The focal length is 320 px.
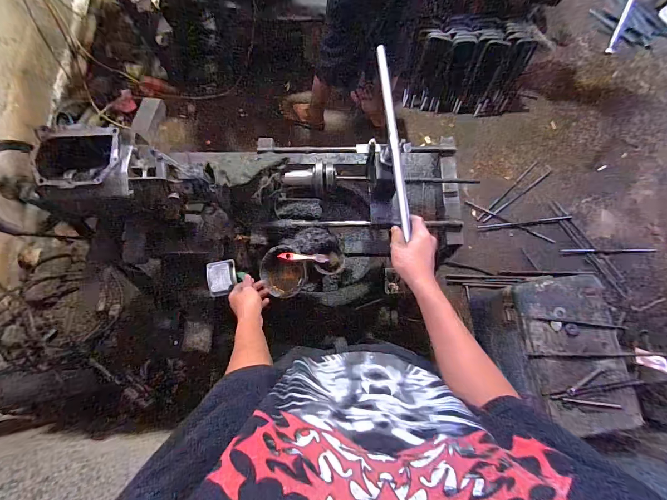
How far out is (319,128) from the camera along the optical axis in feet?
5.42

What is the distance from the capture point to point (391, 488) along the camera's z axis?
24.0cm

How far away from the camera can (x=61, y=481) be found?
825 millimetres

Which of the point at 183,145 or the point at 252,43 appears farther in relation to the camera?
the point at 183,145

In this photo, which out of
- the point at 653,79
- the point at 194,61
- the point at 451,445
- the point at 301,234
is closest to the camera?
the point at 451,445

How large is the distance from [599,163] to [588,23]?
3.330 ft

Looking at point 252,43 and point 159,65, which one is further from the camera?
point 159,65

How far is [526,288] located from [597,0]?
6.667ft

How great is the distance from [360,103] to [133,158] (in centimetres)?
119.1

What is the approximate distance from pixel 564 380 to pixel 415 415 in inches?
37.87

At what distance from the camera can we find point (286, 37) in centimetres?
148.9

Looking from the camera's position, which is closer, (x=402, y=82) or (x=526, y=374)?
(x=526, y=374)

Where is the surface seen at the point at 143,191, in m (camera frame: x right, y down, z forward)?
(-0.607, -0.187, 1.009)

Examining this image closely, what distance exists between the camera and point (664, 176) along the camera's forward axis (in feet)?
4.95

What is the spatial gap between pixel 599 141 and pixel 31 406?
304.2 cm

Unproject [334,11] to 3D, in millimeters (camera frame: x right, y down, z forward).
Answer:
(6, -1029, 1364)

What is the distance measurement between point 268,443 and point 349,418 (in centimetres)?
9.6

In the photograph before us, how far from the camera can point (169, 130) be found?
165.1cm

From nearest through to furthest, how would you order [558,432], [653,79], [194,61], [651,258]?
[558,432] → [651,258] → [194,61] → [653,79]

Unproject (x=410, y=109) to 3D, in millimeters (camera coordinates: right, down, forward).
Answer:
(410, -749, 1692)

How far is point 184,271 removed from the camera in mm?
1248

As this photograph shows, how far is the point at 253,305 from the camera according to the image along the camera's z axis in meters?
0.64

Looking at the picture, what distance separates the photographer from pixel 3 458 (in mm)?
931
